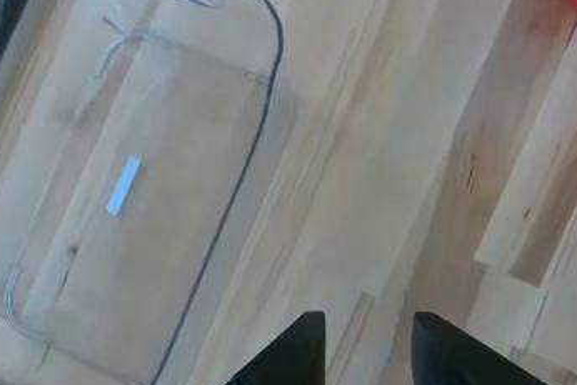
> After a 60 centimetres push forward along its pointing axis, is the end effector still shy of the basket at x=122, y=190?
no
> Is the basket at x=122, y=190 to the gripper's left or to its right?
left
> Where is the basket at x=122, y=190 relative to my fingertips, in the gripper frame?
15.2 centimetres to the left, 3.7 centimetres down, 26.7 centimetres forward
